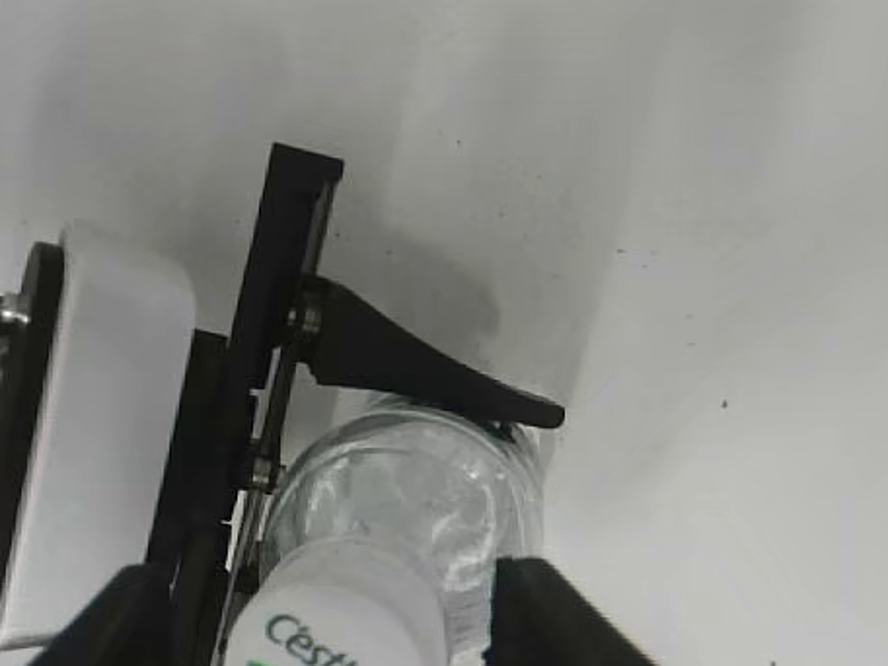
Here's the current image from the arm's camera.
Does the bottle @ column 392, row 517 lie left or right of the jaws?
The bottle @ column 392, row 517? right.
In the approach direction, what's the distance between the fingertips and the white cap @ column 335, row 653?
The white cap @ column 335, row 653 is 0.7 cm ahead.
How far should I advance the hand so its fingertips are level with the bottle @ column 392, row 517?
7.2 cm forward.
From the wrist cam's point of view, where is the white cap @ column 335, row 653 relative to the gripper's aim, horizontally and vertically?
Approximately 0.0 cm to the right and 0.9 cm down.
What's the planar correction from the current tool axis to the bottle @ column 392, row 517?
The alignment correction needed for the bottle @ column 392, row 517 in the tool frame is 1.3 cm to the right and 2.4 cm down.
